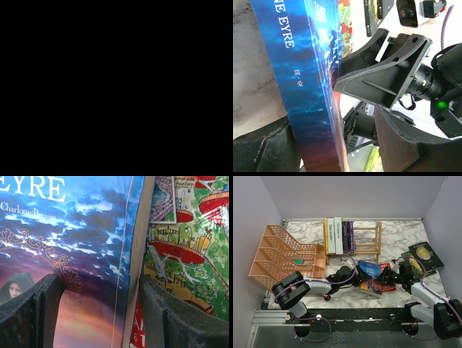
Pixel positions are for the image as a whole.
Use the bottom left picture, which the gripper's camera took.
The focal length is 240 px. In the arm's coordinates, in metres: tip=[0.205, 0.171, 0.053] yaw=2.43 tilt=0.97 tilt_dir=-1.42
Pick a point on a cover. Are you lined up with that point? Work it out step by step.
Cover: pixel (39, 215)
Going straight down, the gripper lands at: (99, 278)
Error right in the image ≈ -0.022 m
Error up in the image ≈ 0.041 m
Image right, in the arm's axes = (cos(yaw), sin(yaw)) = (cos(2.43), sin(2.43)) = (-0.757, 0.653)
Image up, in the arm's axes = (-sin(yaw), cos(yaw)) = (-0.653, -0.757)
Move = error right × image right + error up × image up = -0.022 × (-0.757, 0.653) + 0.041 × (-0.653, -0.757) = (-0.010, -0.045) m
New position = tip + move = (0.205, 0.171) + (-0.010, -0.045) = (0.195, 0.126) m
Distance to move = √((-0.010)² + (-0.045)²) = 0.046 m
Lined up (within 0.02 m)? 0.046 ≥ 0.02, so no
